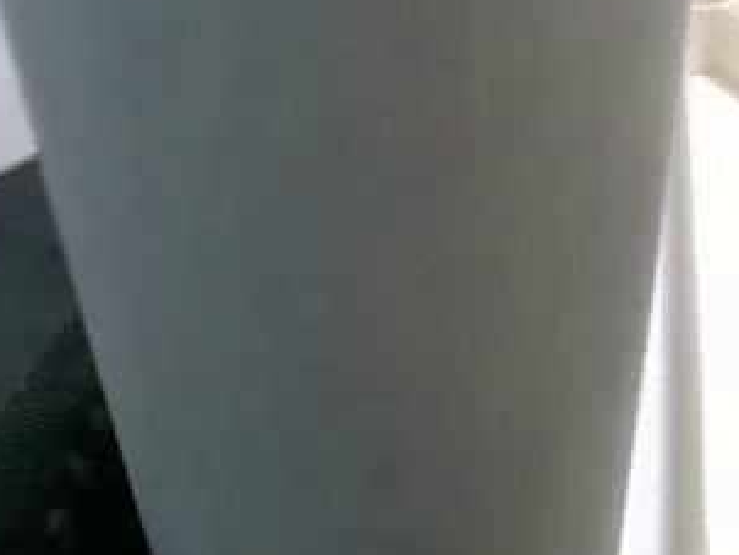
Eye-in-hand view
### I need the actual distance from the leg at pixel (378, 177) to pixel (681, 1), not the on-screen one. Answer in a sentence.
The vector from the leg at pixel (378, 177) to pixel (681, 1) has a length of 0.8 in.

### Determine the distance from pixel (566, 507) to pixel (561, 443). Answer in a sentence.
The direct distance between pixel (566, 507) and pixel (561, 443) works out to 0.2 in.

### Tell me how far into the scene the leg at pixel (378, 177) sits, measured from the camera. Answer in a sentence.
The picture puts the leg at pixel (378, 177) at a depth of 1.9 in.

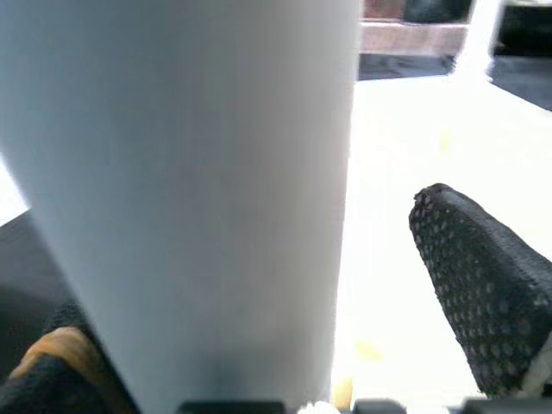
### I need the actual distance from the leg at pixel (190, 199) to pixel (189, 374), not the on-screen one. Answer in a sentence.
The vector from the leg at pixel (190, 199) to pixel (189, 374) has a length of 1.4 in.

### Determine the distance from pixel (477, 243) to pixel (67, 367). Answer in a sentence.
The direct distance between pixel (477, 243) and pixel (67, 367) works out to 3.3 in.

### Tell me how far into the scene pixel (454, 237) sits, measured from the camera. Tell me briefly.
The picture puts pixel (454, 237) at a depth of 3.1 in.

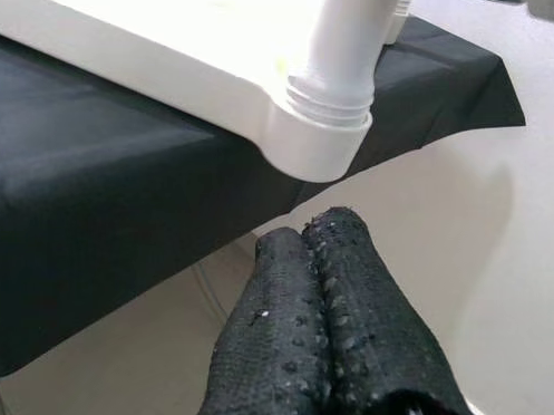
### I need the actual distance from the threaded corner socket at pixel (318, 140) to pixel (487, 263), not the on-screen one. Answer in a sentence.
The vector from the threaded corner socket at pixel (318, 140) to pixel (487, 263) has a length of 24.4 in.

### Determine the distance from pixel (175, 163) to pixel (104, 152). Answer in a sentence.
The direct distance between pixel (175, 163) and pixel (104, 152) works out to 1.5 in.

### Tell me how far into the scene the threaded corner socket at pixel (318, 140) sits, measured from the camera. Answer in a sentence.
The picture puts the threaded corner socket at pixel (318, 140) at a depth of 10.4 in.

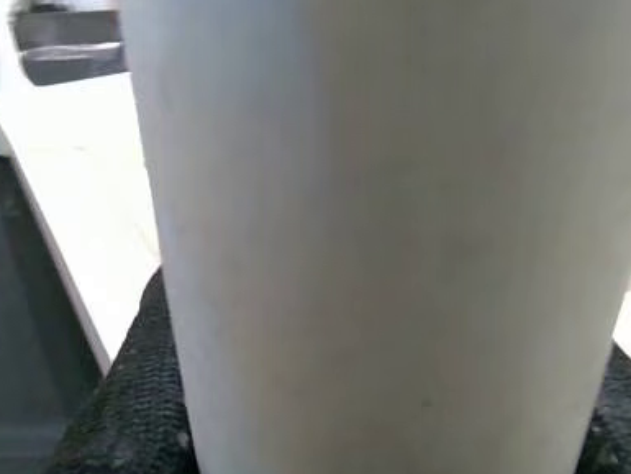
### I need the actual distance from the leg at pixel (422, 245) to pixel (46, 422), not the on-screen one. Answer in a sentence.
The vector from the leg at pixel (422, 245) to pixel (46, 422) has a length of 9.9 in.

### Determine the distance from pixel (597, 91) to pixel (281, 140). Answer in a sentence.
The direct distance between pixel (597, 91) and pixel (281, 140) works out to 0.9 in.

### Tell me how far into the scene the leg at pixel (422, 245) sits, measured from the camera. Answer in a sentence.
The picture puts the leg at pixel (422, 245) at a depth of 2.0 in.

